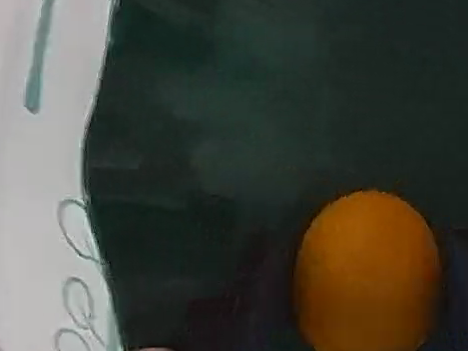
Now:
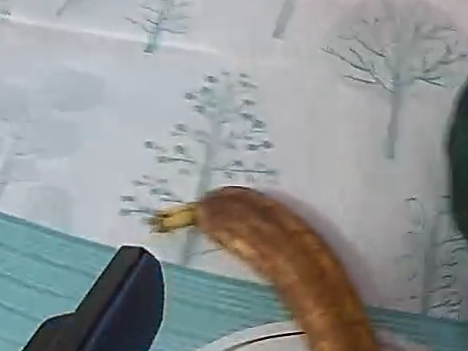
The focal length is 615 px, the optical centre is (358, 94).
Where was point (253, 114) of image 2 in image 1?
out of view
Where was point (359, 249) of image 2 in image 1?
out of view
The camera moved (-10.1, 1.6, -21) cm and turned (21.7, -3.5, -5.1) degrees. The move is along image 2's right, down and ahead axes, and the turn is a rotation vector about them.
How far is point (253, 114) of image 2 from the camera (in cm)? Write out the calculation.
In image 1: out of view, so can't triangulate
Estimated depth ≈ 36.6 cm
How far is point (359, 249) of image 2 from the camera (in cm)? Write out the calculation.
In image 1: out of view, so can't triangulate
Estimated depth ≈ 32.1 cm
